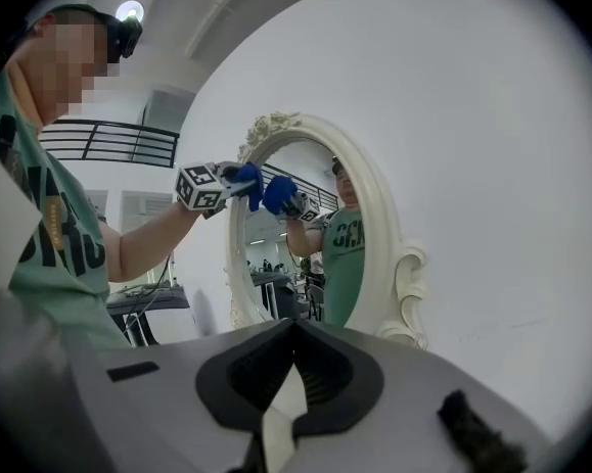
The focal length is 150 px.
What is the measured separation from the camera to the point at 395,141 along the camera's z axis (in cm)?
21.0

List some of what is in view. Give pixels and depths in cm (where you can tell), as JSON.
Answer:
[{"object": "mirror", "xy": [312, 259]}, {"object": "cloth", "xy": [256, 199], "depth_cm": 41.6}]

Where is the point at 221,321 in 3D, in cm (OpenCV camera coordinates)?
(-41.3, 46.6, 73.2)

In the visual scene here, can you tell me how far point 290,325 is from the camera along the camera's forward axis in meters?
0.09

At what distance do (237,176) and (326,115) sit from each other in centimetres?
25.2

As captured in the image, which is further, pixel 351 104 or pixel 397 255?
pixel 351 104

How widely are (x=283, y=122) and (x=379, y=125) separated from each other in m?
0.24

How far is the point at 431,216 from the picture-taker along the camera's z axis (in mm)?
185

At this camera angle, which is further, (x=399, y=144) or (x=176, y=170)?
(x=176, y=170)

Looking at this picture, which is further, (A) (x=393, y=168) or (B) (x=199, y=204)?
(B) (x=199, y=204)

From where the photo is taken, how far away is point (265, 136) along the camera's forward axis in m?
0.40

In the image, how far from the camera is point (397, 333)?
194 mm

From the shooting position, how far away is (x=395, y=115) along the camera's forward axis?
0.670 feet

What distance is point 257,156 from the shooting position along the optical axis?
1.526ft

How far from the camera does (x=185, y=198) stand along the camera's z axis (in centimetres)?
27.0

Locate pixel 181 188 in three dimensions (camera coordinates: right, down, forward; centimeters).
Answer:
(-23.0, -9.9, 26.3)

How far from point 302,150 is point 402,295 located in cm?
38.5

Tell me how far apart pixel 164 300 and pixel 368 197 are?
986mm
